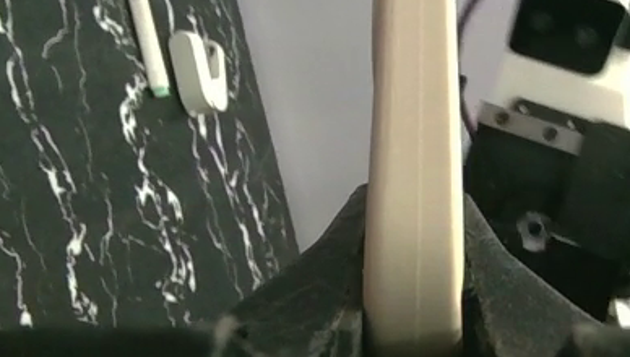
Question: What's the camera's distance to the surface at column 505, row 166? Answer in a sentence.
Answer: The estimated depth of the surface at column 505, row 166 from the camera is 0.274 meters.

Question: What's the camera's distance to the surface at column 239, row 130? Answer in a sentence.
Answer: The estimated depth of the surface at column 239, row 130 from the camera is 0.678 meters.

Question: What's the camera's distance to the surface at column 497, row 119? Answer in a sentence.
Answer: The estimated depth of the surface at column 497, row 119 from the camera is 0.274 meters.

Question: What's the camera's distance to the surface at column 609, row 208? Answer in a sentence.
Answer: The estimated depth of the surface at column 609, row 208 from the camera is 0.256 meters.

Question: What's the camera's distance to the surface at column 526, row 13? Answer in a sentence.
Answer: The estimated depth of the surface at column 526, row 13 from the camera is 0.263 meters.

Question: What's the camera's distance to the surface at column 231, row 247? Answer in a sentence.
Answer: The estimated depth of the surface at column 231, row 247 from the camera is 0.625 meters.

